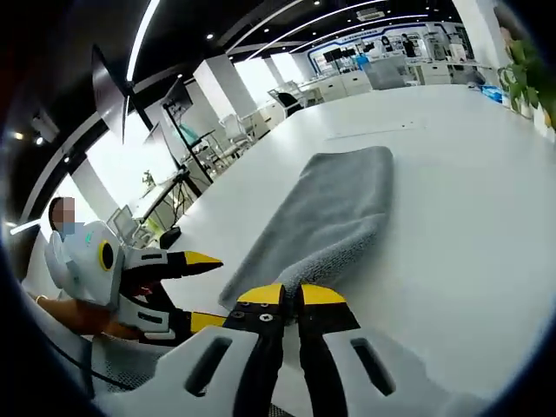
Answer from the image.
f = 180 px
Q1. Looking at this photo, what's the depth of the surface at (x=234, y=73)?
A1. 3.82 m

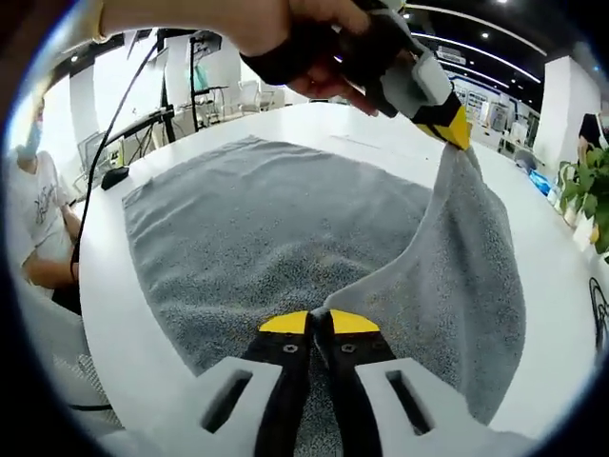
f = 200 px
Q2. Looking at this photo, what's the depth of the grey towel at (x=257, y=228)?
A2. 0.20 m

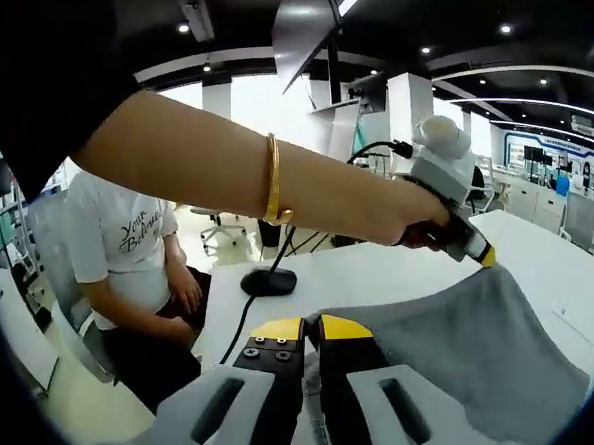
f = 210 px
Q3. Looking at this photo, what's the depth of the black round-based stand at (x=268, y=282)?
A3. 0.34 m

